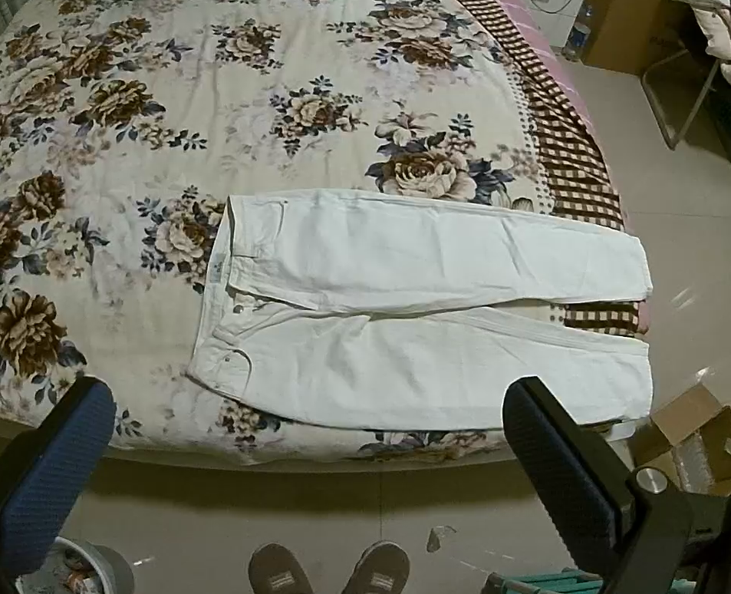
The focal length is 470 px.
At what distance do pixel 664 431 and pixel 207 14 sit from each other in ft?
5.83

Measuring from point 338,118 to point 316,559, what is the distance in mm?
1038

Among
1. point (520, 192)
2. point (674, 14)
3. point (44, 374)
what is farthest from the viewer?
point (674, 14)

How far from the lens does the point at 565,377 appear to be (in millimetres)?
799

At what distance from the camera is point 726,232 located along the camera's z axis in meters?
1.70

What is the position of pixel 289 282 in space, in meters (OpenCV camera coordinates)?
(-0.128, -0.023, 0.790)

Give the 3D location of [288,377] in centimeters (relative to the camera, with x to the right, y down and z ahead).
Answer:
(-12.2, 13.1, 74.7)

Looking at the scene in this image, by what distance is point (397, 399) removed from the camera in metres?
0.76

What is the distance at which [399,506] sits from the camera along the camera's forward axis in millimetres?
1117

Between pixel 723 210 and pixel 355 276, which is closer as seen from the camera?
pixel 355 276

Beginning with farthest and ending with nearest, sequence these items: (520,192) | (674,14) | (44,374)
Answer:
(674,14)
(520,192)
(44,374)

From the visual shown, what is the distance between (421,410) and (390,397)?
0.184 ft

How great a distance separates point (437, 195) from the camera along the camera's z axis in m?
0.90

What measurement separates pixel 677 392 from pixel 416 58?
1.37 meters

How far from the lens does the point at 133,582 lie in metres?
0.92

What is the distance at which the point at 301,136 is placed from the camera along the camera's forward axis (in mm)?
935

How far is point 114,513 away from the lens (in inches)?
38.81

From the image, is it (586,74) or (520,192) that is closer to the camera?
(520,192)

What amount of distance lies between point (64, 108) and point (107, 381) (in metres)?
0.70

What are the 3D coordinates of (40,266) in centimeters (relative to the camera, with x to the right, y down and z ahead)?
(-61.2, -4.2, 73.5)

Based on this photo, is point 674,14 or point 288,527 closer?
point 288,527

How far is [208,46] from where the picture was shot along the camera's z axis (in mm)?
1046

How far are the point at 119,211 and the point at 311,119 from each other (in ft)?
1.48
